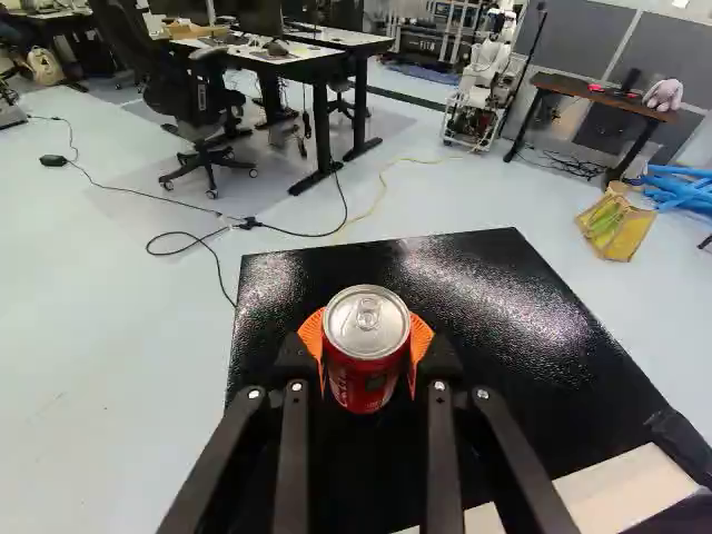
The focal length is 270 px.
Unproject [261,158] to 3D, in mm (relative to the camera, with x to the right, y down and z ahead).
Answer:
(-887, -1016, 2266)

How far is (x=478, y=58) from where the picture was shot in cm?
218.5

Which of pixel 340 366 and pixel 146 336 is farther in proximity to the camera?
pixel 146 336

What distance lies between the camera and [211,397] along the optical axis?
98.5 cm

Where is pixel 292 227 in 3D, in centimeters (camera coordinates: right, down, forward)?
(-46.6, -31.6, 167.9)

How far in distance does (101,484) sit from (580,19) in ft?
13.358

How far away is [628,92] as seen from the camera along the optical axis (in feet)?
7.079

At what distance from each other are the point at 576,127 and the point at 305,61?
2.634m

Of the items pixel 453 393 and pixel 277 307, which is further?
pixel 277 307

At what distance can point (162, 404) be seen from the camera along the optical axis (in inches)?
37.57

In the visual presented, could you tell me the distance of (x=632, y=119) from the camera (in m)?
2.262

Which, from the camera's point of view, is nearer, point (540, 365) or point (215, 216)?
point (540, 365)

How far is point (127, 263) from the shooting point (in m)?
1.389

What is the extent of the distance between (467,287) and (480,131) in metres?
2.720

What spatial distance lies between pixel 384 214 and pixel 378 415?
1.694 meters

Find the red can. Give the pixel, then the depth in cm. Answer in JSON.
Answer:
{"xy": [364, 347], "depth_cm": 16.3}

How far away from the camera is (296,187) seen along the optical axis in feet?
6.359

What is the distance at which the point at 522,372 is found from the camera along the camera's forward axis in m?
0.306
